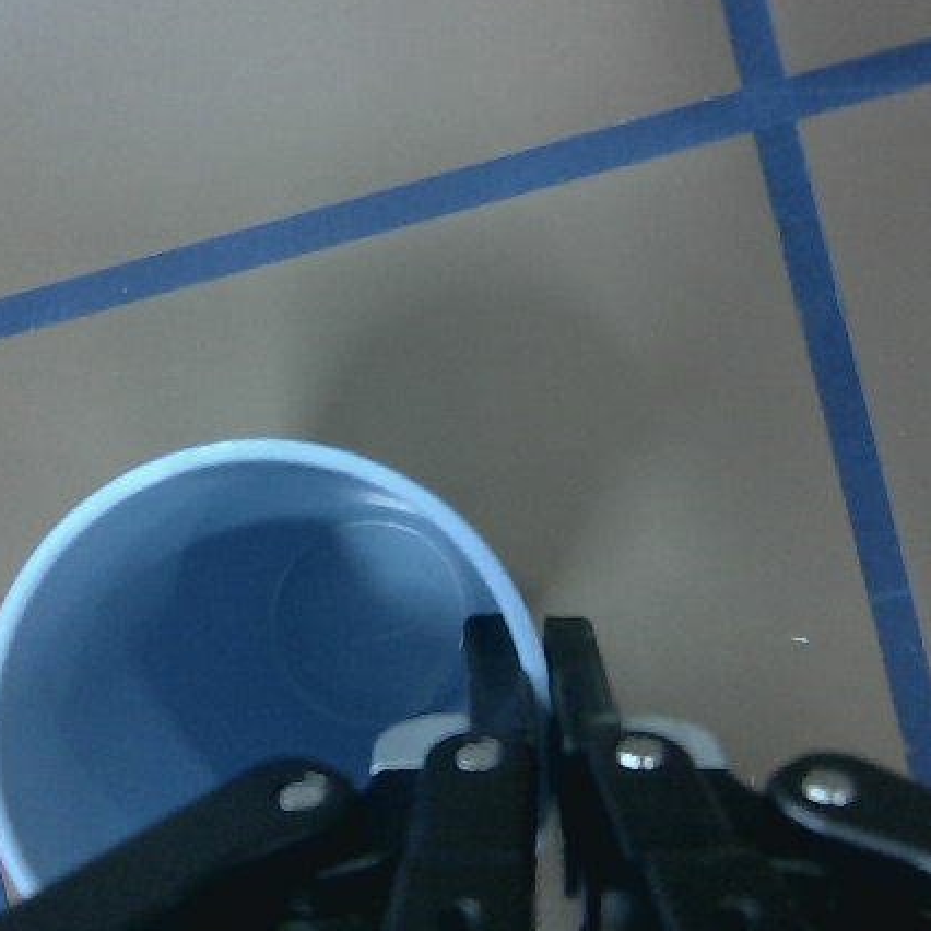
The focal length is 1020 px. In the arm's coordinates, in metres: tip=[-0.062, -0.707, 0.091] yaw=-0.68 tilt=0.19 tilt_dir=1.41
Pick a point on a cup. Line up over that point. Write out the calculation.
Cup: at (258, 599)
Going straight down, the gripper lands at: (532, 686)
Error right in the image ≈ -0.064 m
Error up in the image ≈ 0.001 m
Image right, in the arm's axes = (cos(yaw), sin(yaw)) = (cos(-0.68), sin(-0.68)) = (0.778, -0.629)
Image up, in the arm's axes = (-sin(yaw), cos(yaw)) = (0.629, 0.778)
Move = error right * image right + error up * image up = -0.064 * (0.778, -0.629) + 0.001 * (0.629, 0.778) = (-0.049, 0.041) m
Target = tip + move = (-0.062, -0.707) + (-0.049, 0.041) = (-0.111, -0.666) m
Length of the move = sqrt((-0.049)^2 + 0.041^2) = 0.064 m
Already lined up (within 0.02 m)? 0.064 >= 0.02, so no
